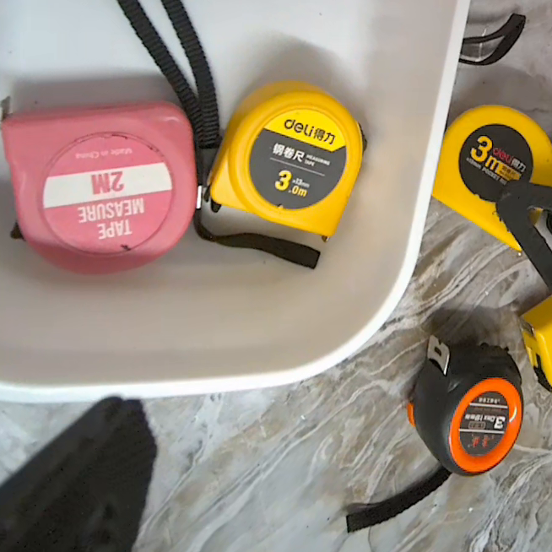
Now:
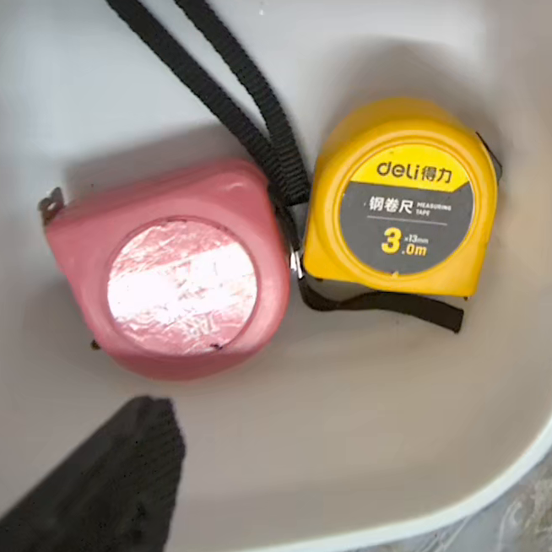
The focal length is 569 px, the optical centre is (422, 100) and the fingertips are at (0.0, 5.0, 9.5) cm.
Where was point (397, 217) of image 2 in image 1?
[290, 163]
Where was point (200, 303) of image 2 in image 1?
[121, 208]
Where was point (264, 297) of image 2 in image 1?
[174, 211]
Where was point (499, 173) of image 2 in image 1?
[364, 147]
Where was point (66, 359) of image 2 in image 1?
out of view
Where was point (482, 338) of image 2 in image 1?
[330, 271]
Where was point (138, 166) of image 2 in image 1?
[80, 94]
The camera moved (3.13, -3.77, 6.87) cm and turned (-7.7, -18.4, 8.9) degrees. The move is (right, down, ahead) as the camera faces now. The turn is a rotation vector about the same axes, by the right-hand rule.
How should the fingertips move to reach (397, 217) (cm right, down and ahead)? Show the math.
In image 1: (290, 163)
Lens distortion: small
Without the rotation = (290, 163) rotated by (7.7, 18.4, -8.9) degrees = (480, 90)
Disparity in y = 90 - 217 = -127 px
Pixels from centre = 90 - 100 = -10 px
Depth = (focal length * move down - pixels from centre * move ahead) / disparity = (569 * (-3.77) - (-10) * 6.87) / (-127) = (-2145.13 - (-68.7)) / (-127) = -2076.43 / (-127) = 16.3 cm
Right of the camera ~ -0.7 cm
Down from the camera ~ 3.1 cm
Offset = (right, down, depth) - fingertips = (-0.7, 3.1, 16.3) - (0.0, 5.0, 9.5) = (-0.7, -1.9, 6.8) cm
Between the fingers? no
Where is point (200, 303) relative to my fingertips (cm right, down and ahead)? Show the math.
In image 1: (121, 208)
Lens distortion: small
Without the rotation = (121, 208) rotated by (7.7, 18.4, -8.9) degrees = (342, 150)
Disparity in y = 150 - 303 = -153 px
Pixels from centre = 150 - 100 = 50 px
Depth = (focal length * move down - pixels from centre * move ahead) / disparity = (569 * (-3.77) - 50 * 6.87) / (-153) = (-2145.13 - 343.5) / (-153) = -2488.63 / (-153) = 16.3 cm
Right of the camera ~ -6.4 cm
Down from the camera ~ 5.4 cm
Offset = (right, down, depth) - fingertips = (-6.4, 5.4, 16.3) - (0.0, 5.0, 9.5) = (-6.4, 0.4, 6.8) cm
Between the fingers? no
